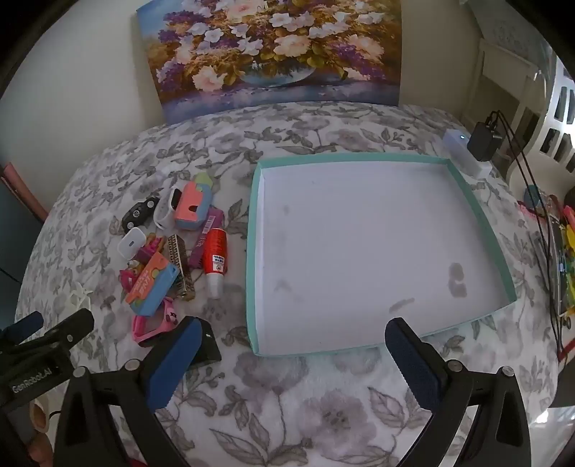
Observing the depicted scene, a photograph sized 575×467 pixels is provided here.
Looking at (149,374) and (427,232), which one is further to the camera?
(427,232)

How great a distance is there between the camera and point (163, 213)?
0.911ft

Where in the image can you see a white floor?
(347, 251)

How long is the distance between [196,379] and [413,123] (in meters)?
0.554

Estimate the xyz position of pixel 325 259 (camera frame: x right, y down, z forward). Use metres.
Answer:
(0.034, 0.006, 0.224)

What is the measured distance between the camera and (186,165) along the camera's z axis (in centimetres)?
33.7

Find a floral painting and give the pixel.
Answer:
(273,50)

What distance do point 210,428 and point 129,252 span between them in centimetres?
22.1

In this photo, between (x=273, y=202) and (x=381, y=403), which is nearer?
(x=381, y=403)

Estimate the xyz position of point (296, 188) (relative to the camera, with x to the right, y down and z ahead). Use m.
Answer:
(0.007, -0.082, 0.273)

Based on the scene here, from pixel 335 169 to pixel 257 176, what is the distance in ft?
0.341

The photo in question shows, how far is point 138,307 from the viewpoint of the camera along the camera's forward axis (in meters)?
0.181

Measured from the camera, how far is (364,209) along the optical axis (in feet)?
0.816

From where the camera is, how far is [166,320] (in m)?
0.191

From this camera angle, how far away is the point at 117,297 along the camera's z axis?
22.5 centimetres

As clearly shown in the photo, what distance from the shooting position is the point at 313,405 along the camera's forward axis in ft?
0.520

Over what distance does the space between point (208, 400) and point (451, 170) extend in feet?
1.391

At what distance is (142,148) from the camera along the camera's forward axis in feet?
1.362

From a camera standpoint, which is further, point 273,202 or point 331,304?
point 273,202
